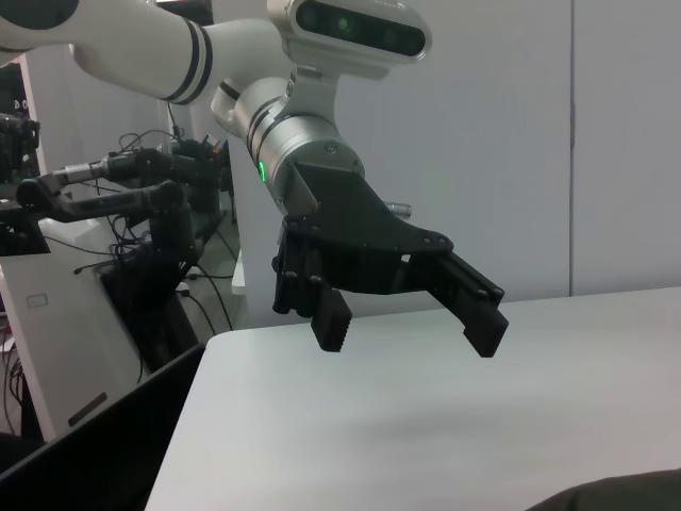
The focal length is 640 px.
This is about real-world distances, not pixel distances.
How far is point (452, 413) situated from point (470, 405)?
0.068 ft

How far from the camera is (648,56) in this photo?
0.740m

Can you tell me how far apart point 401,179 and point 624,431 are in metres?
0.395

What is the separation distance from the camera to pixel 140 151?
141.2 cm

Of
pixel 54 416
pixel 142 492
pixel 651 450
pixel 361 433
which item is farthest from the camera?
pixel 54 416

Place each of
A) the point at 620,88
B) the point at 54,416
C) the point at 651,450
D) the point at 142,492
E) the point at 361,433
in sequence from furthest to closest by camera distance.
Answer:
the point at 54,416 > the point at 620,88 > the point at 142,492 > the point at 361,433 > the point at 651,450

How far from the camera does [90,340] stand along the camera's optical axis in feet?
4.989

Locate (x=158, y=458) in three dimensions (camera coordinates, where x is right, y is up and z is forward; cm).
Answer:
(-18.4, -19.6, 63.5)

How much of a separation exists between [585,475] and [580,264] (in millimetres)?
427

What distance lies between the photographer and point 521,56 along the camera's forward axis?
28.86 inches

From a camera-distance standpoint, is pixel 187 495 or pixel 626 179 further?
pixel 626 179

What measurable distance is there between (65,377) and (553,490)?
1.291m

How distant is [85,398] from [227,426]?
1106 mm

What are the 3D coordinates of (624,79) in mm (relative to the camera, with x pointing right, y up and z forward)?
(317, 205, 744)

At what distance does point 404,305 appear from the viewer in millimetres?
802

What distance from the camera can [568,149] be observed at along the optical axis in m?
0.761

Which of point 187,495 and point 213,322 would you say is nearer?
point 187,495

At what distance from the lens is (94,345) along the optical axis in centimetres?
153.0

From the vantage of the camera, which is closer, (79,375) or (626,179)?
(626,179)

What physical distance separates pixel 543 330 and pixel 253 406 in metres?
0.313

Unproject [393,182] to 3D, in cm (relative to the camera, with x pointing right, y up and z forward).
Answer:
(5.5, 9.0, 76.5)

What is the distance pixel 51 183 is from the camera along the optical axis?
4.605 feet

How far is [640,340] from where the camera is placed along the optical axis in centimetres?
62.6
